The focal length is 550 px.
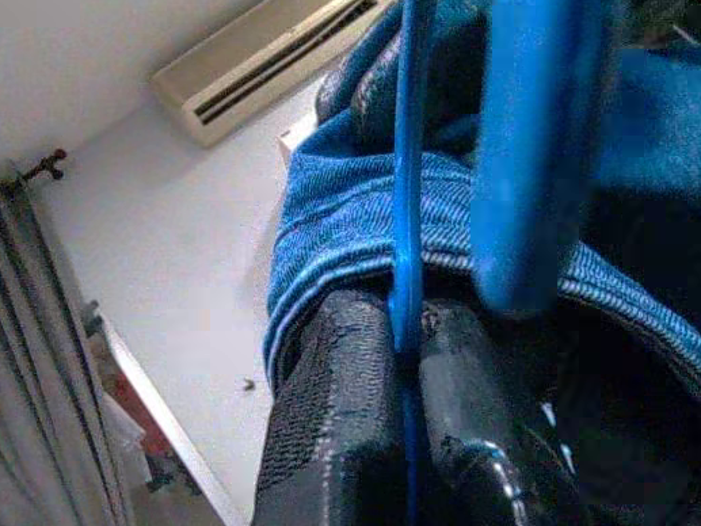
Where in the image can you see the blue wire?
(410,210)

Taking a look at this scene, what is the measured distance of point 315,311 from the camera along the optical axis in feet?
0.311

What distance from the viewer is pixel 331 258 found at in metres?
0.094

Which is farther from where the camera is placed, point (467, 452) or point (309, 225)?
point (309, 225)

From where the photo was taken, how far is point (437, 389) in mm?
65

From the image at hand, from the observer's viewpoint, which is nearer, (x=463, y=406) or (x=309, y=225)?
(x=463, y=406)

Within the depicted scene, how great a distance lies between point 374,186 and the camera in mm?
119

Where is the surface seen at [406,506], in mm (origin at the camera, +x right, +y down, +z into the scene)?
(6, 29, 64)

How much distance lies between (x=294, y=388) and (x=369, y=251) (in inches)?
1.19

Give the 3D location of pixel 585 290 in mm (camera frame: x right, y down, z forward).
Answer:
(37, 4, 88)

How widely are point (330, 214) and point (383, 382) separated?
0.194 ft

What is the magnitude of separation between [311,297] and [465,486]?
43 mm

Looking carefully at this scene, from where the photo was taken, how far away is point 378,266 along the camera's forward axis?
0.290 ft

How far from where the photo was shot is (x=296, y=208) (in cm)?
12.6

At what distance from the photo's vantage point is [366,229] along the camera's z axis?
0.098 m

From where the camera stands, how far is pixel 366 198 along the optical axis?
0.114 meters

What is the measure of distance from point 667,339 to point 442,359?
40 millimetres
